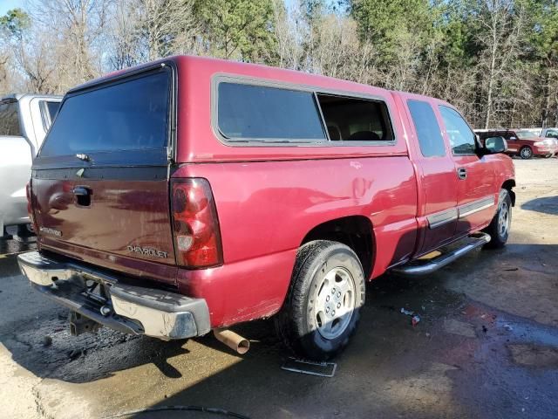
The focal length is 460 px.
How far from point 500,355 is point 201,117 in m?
2.79

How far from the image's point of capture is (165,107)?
269 centimetres

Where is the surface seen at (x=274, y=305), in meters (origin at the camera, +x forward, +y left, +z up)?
(2.95, 0.03, -0.61)

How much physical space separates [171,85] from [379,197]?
182cm

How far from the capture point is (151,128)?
2.75 metres

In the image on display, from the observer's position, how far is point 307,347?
3168 millimetres

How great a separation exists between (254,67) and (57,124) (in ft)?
5.68

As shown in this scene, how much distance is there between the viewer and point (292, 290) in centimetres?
307

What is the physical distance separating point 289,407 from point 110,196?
1.70 m

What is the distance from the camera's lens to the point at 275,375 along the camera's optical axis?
127 inches

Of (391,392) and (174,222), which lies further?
(391,392)

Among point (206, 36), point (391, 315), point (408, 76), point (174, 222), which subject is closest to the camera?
point (174, 222)

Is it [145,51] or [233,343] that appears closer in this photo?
[233,343]

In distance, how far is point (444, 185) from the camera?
4.54 m

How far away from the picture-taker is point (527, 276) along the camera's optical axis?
5.28 meters

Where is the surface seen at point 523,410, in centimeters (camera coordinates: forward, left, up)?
(279, -148, -122)

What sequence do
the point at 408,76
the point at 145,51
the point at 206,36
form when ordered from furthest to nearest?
1. the point at 408,76
2. the point at 206,36
3. the point at 145,51

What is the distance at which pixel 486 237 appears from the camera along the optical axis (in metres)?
5.61

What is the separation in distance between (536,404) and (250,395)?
5.84 ft

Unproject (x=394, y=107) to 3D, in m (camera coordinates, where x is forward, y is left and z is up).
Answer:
(4.20, -1.06, 0.93)

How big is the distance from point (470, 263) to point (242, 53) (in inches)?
1054

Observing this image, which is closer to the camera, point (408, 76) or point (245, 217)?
point (245, 217)

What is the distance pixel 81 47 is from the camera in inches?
790
